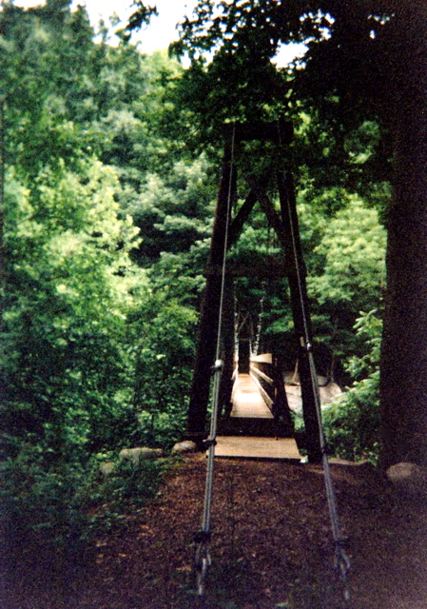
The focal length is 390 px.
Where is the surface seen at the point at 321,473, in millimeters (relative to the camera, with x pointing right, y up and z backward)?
(1294, -2015, -4598)

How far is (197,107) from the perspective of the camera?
543cm

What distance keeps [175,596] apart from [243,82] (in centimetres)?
535

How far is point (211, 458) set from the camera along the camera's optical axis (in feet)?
7.93

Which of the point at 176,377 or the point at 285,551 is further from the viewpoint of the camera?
the point at 176,377

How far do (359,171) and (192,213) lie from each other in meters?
9.44

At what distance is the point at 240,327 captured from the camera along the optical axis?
66.6 feet

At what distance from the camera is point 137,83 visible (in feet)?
54.4

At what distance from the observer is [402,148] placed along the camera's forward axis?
14.6 feet

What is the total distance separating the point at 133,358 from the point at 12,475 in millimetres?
2857

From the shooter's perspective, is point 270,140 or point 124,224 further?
point 124,224

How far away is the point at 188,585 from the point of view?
2.41m

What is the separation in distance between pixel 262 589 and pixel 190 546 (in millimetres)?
718

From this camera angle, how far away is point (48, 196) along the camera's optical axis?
17.3 ft

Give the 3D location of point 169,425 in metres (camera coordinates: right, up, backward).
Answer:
(-0.74, -2.06, -6.55)

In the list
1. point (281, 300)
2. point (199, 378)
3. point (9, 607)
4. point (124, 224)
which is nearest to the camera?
point (9, 607)

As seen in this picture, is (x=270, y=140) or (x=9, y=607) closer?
(x=9, y=607)

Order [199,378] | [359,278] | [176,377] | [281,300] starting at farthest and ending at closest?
[281,300]
[359,278]
[176,377]
[199,378]

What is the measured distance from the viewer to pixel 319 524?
10.7ft

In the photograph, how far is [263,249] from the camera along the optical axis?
1419 centimetres

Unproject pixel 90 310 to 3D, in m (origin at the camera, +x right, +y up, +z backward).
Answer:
(-1.89, -0.10, -5.95)

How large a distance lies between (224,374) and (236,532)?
4005mm

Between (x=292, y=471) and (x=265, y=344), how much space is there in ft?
52.7
